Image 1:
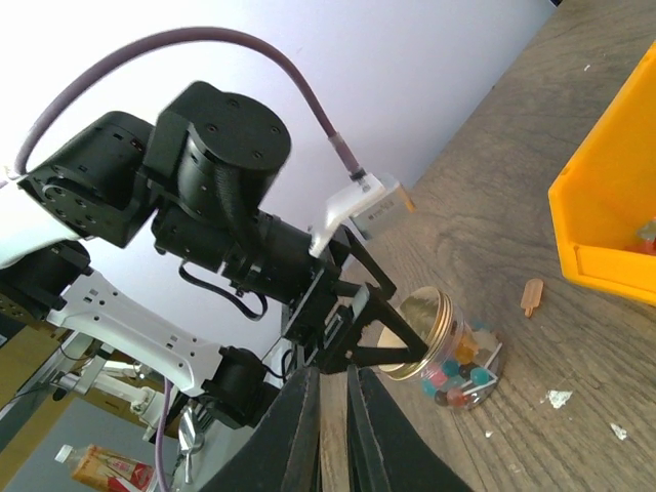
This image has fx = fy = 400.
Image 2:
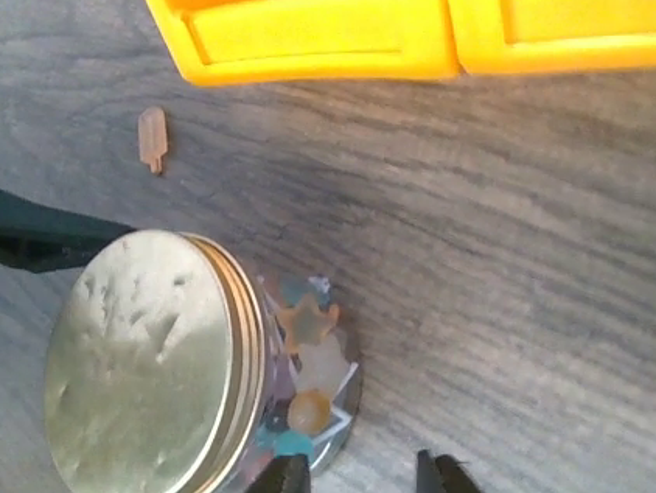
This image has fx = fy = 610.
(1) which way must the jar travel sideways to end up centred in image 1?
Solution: left
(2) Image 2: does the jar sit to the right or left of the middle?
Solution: left
